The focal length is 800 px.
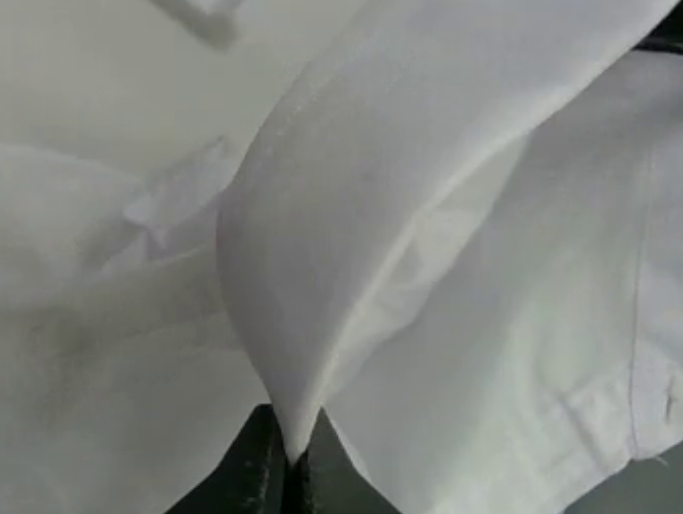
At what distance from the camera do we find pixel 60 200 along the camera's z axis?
447mm

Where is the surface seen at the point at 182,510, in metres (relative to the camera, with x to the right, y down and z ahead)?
(-0.019, 0.030, 0.091)

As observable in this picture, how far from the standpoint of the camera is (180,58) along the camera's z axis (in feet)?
1.715

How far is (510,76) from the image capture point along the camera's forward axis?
0.139 m

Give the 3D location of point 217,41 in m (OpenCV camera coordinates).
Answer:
(-0.084, -0.142, 0.538)

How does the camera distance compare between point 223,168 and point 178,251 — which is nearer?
point 178,251

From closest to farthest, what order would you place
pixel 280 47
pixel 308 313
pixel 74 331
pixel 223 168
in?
pixel 308 313, pixel 74 331, pixel 223 168, pixel 280 47

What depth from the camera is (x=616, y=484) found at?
552 mm

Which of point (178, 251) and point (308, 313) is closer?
point (308, 313)

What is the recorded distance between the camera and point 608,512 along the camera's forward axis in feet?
1.778

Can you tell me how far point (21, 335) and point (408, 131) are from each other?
29.1 cm

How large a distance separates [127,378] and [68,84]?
0.211 m

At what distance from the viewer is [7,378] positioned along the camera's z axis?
0.356 metres

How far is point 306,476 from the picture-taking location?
4.15 inches

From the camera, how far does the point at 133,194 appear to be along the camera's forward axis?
472 mm

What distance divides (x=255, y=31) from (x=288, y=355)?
458 mm

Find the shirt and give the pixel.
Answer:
[437, 223]

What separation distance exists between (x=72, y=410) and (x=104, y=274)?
0.300 feet
